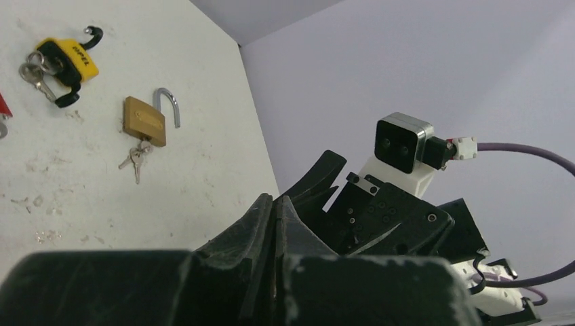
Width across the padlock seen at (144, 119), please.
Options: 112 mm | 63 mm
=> 63 mm
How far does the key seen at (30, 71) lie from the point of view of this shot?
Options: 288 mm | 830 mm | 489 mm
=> 288 mm
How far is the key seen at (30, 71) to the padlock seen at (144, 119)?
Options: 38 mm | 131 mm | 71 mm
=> 131 mm
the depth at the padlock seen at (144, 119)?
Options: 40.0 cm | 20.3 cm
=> 40.0 cm
